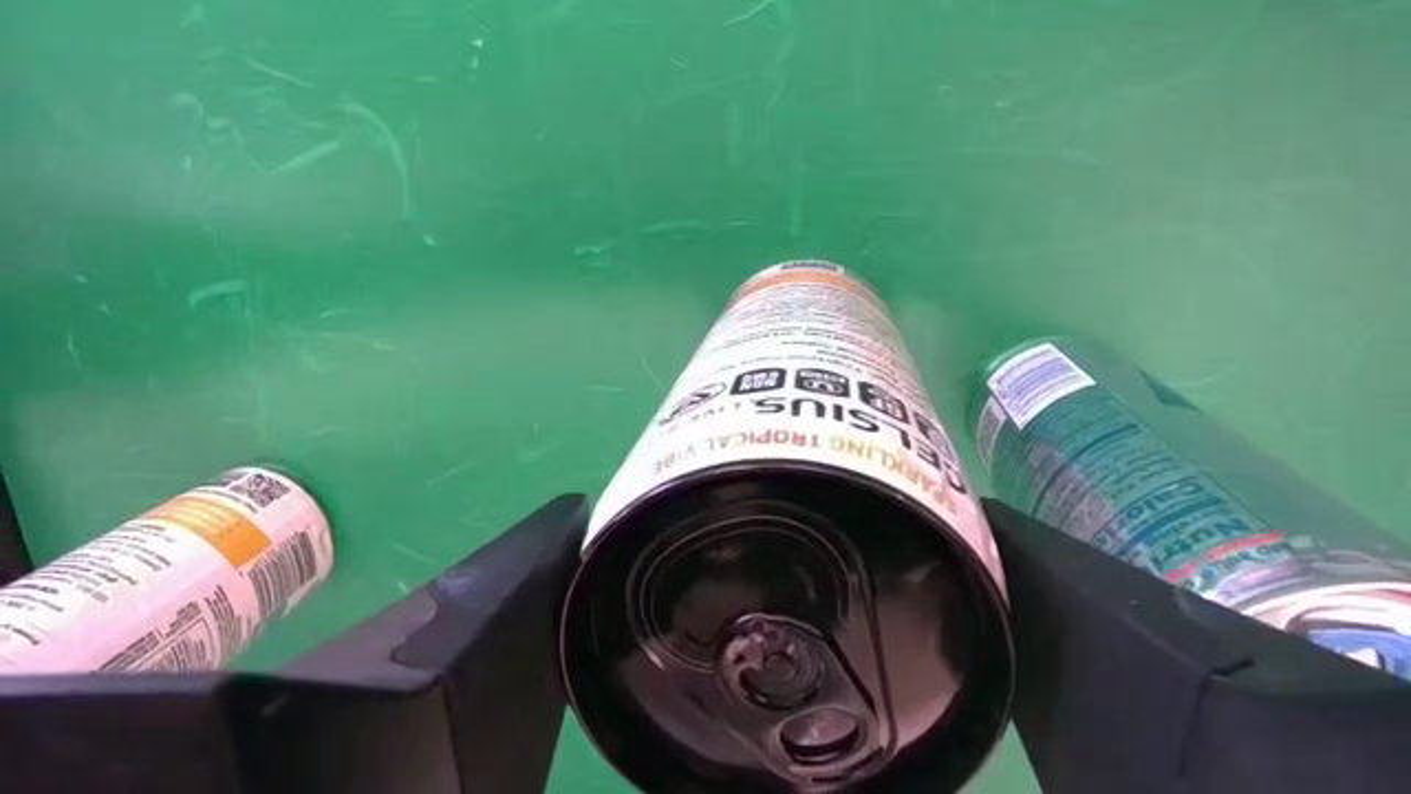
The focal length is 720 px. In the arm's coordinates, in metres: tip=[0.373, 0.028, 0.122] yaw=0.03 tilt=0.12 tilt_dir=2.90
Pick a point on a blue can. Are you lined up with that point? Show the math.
Blue can: at (1110, 459)
Going straight down, the gripper lands at: (777, 527)
Gap right in the image ≈ 0.070 m
Gap up in the image ≈ -0.007 m (measured parallel to the ground, though from here the point appears above the landing spot)
Image right, in the arm's axes = (cos(yaw), sin(yaw)) = (cos(0.03), sin(0.03)) = (1.000, 0.030)
Image up, in the arm's axes = (-sin(yaw), cos(yaw)) = (-0.030, 1.000)
Move = gap right * image right + gap up * image up = 0.070 * (1.000, 0.030) + (-0.007) * (-0.030, 1.000) = (0.070, -0.005) m
New position = tip + move = (0.373, 0.028) + (0.070, -0.005) = (0.443, 0.023) m
Length of the move = sqrt(0.070^2 + (-0.005)^2) = 0.070 m
Lined up (within 0.02 m)? 0.070 >= 0.02, so no
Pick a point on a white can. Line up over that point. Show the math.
White can: at (164, 594)
Going straight down, the gripper lands at: (777, 527)
Gap right in the image ≈ -0.180 m
Gap up in the image ≈ -0.065 m
Image right, in the arm's axes = (cos(yaw), sin(yaw)) = (cos(0.03), sin(0.03)) = (1.000, 0.030)
Image up, in the arm's axes = (-sin(yaw), cos(yaw)) = (-0.030, 1.000)
Move = gap right * image right + gap up * image up = -0.180 * (1.000, 0.030) + (-0.065) * (-0.030, 1.000) = (-0.178, -0.070) m
New position = tip + move = (0.373, 0.028) + (-0.178, -0.070) = (0.195, -0.042) m
Length of the move = sqrt((-0.178)^2 + (-0.070)^2) = 0.191 m
Already lined up (within 0.02 m)? 0.191 >= 0.02, so no
